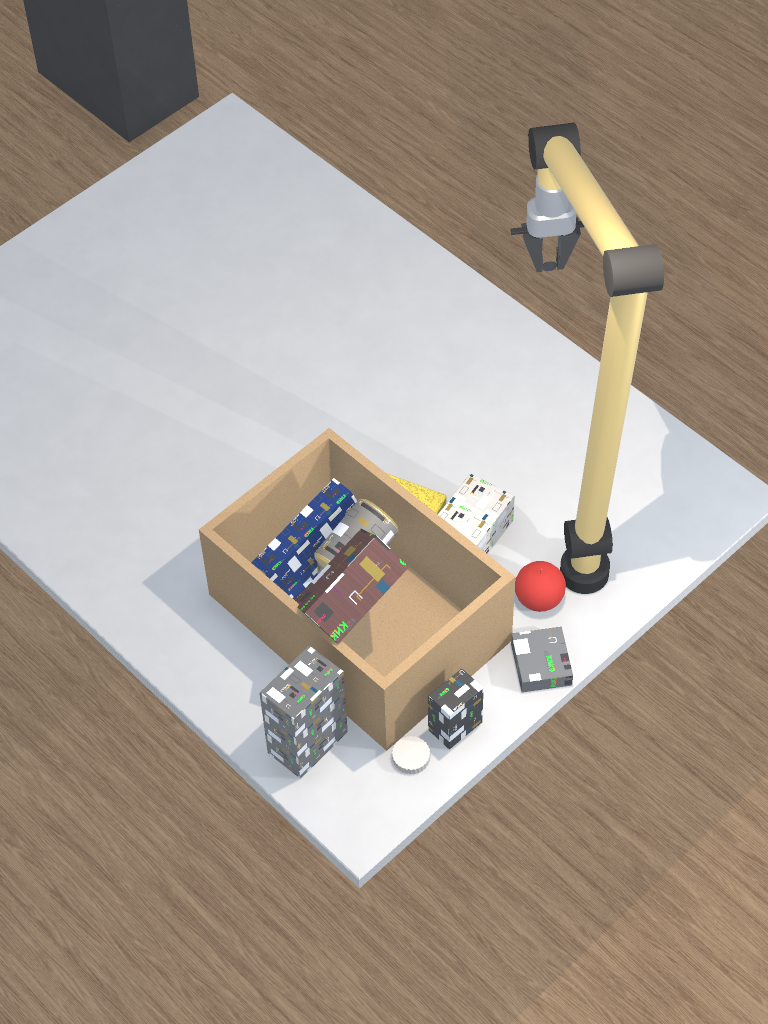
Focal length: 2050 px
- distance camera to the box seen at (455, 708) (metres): 2.85
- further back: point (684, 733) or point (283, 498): point (684, 733)
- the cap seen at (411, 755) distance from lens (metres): 2.90
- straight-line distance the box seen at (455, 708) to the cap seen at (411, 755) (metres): 0.11
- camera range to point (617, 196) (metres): 4.75
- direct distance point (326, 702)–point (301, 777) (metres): 0.14
